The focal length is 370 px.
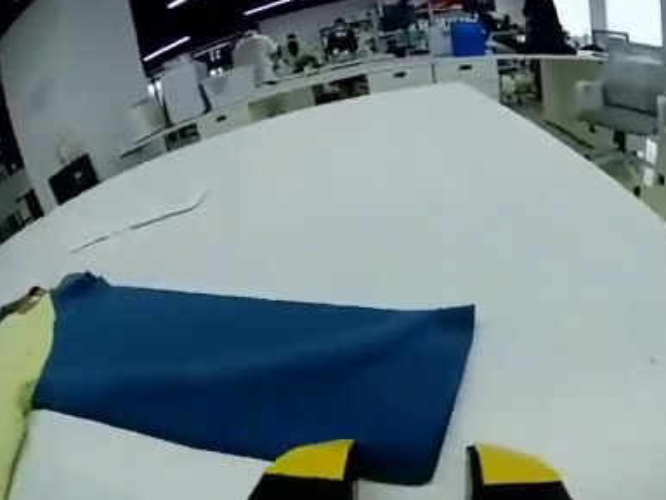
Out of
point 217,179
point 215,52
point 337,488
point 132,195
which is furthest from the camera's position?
point 215,52

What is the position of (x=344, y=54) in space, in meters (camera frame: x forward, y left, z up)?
(5.245, -0.052, 3.101)

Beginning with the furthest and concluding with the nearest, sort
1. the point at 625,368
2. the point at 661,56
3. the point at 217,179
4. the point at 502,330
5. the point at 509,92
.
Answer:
the point at 509,92
the point at 661,56
the point at 217,179
the point at 502,330
the point at 625,368

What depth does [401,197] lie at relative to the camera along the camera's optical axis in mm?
335

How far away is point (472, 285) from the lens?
206 millimetres

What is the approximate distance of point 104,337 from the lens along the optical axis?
0.26 metres

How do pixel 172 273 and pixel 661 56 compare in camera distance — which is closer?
pixel 172 273

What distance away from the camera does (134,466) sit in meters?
0.15

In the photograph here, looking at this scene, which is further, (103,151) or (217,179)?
(103,151)

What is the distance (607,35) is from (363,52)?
12.173 feet

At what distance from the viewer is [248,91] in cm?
232.2

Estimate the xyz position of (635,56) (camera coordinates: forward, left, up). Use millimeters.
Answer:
(1519, -1865, 1343)

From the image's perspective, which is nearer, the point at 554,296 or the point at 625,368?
the point at 625,368

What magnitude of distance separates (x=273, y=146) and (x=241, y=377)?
1.853ft

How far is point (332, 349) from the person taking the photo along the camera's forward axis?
0.19m

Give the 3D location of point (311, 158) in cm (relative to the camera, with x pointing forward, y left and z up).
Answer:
(53.3, 3.5, 13.5)

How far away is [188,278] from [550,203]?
32.0 cm

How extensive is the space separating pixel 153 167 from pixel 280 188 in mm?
693

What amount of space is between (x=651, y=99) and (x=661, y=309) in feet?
7.73

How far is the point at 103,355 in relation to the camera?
24.1 centimetres

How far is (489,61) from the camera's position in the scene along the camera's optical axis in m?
1.91

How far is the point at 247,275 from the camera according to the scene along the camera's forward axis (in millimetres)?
287

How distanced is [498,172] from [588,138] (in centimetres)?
256.8
